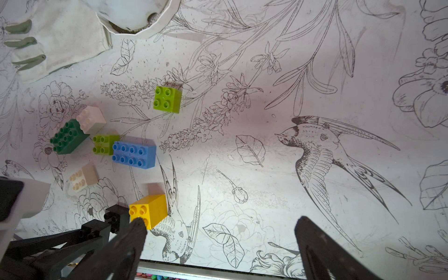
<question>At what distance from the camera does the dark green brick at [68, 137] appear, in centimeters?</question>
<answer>27 cm from the camera.</answer>
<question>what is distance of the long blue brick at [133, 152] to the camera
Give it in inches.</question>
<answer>The long blue brick at [133, 152] sits about 9 in away.</answer>
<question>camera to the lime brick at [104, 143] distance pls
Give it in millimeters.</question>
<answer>Approximately 253 mm.</answer>
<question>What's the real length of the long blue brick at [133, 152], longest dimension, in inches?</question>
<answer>It measures roughly 3 in.</answer>
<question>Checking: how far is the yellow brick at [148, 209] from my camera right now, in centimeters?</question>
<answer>21 cm from the camera.</answer>
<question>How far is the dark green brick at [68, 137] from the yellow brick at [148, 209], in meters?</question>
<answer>Approximately 0.20 m.</answer>
